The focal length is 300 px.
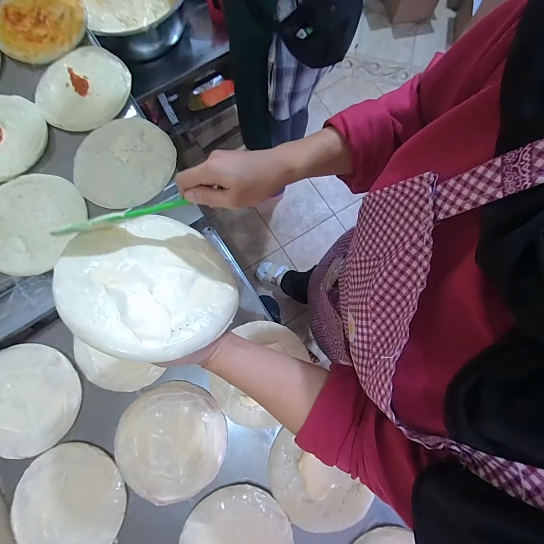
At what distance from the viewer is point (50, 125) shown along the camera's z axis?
2.097 ft

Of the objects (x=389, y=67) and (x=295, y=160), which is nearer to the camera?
(x=295, y=160)

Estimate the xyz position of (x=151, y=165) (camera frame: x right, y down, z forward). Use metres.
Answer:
(-0.241, -0.213, 0.603)

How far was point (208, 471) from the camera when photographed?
1.860ft

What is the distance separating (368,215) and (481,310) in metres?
0.13

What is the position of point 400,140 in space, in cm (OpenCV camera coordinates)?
(13.7, -14.1, 32.1)

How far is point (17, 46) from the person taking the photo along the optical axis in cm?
67.3

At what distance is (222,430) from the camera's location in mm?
587

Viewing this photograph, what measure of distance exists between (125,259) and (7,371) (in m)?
0.47

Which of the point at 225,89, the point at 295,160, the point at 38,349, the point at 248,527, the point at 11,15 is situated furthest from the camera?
the point at 225,89

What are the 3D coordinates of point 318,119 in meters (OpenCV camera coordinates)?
(0.237, -0.775, 1.528)

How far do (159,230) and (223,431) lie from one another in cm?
41.4

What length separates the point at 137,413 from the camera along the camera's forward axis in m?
0.58

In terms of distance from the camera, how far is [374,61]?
63.02 inches

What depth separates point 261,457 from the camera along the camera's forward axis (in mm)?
584

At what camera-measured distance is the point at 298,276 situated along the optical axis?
1.27m

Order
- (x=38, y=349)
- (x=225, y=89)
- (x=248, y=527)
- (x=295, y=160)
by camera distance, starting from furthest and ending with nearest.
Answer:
1. (x=225, y=89)
2. (x=38, y=349)
3. (x=248, y=527)
4. (x=295, y=160)

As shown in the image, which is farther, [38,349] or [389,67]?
[389,67]

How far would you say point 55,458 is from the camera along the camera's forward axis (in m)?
0.56

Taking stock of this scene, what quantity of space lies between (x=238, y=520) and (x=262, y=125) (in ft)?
3.36

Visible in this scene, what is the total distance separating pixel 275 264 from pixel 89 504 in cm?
96.7

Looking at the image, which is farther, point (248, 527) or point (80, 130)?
point (80, 130)

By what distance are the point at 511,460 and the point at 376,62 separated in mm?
1932
